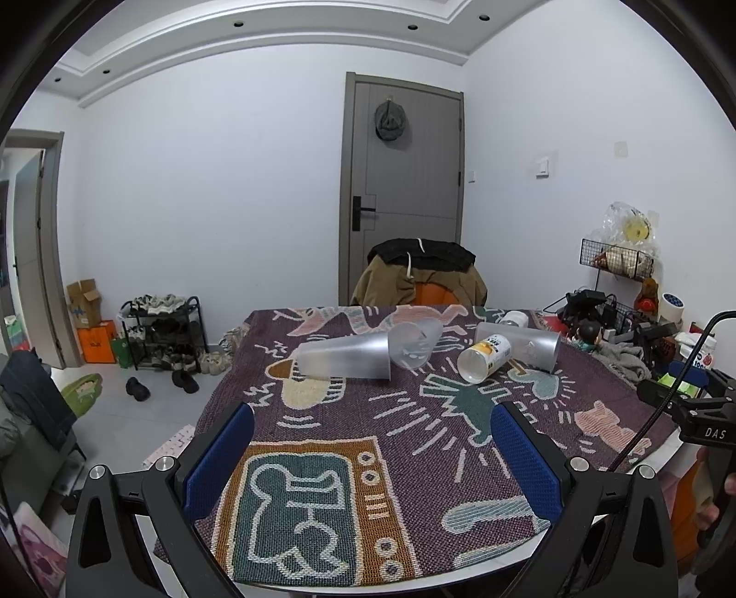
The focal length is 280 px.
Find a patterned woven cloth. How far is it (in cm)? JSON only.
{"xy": [359, 482], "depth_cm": 27.1}
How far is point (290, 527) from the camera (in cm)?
20.8
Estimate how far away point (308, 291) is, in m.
1.917
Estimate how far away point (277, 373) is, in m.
0.471
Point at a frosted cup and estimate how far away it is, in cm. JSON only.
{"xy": [359, 356], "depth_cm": 44.1}
